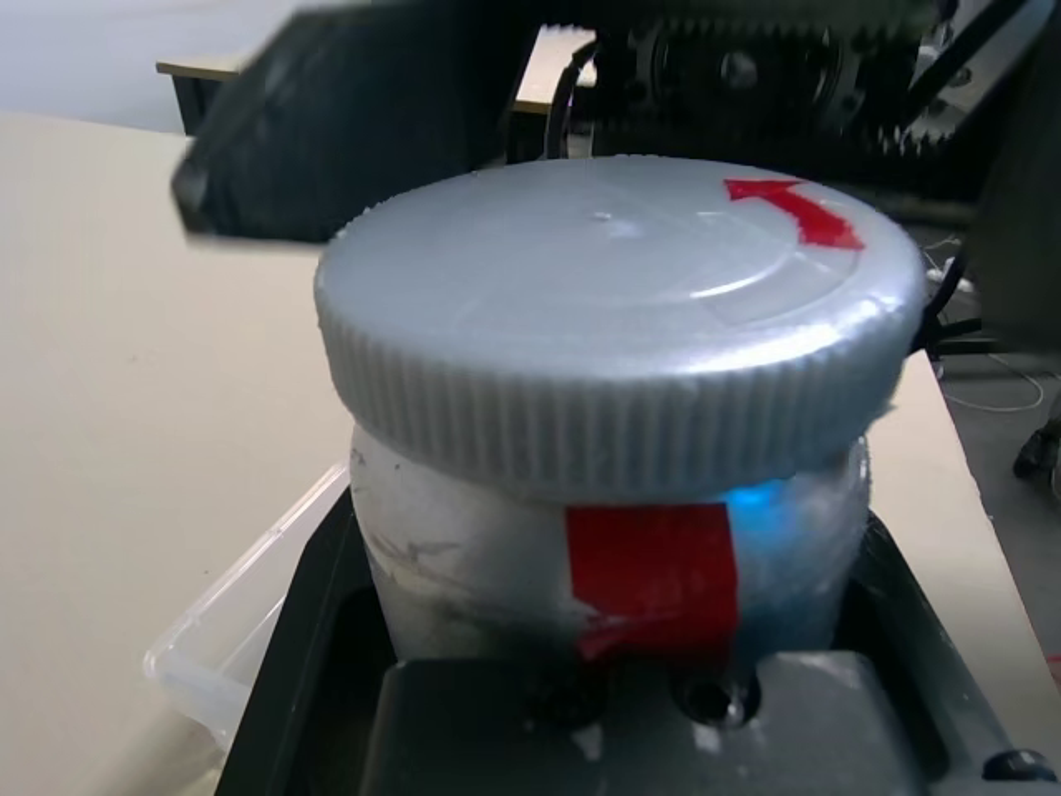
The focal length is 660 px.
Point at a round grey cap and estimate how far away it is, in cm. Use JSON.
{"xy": [609, 330], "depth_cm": 5.8}
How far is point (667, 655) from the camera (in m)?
0.06
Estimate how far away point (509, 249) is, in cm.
7.1
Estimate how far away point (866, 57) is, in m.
0.12
